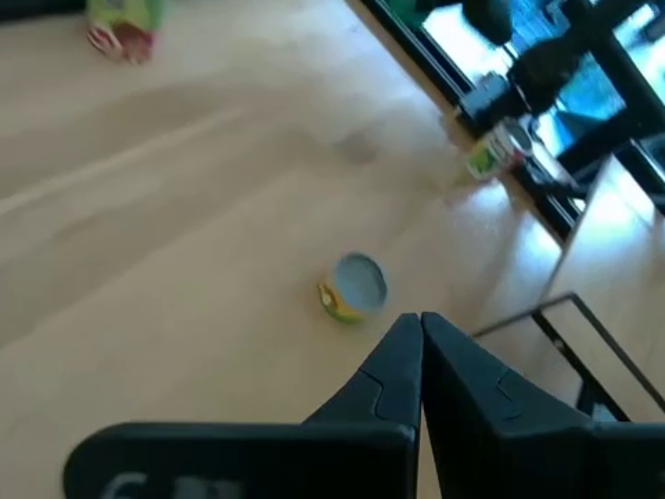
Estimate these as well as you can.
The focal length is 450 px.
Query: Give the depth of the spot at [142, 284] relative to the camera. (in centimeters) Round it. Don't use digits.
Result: Thirty-eight centimetres.
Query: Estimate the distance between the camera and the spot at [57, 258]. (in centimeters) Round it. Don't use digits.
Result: Thirty-six centimetres.
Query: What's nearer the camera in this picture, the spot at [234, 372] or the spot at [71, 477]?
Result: The spot at [71, 477].
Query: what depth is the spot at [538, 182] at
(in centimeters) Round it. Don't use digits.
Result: Seventy-four centimetres.
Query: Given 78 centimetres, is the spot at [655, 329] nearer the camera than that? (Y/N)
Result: Y.
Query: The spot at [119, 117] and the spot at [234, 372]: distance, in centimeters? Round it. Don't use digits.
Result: Twenty-six centimetres.
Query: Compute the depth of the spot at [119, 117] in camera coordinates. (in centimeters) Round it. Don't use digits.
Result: Forty-three centimetres.
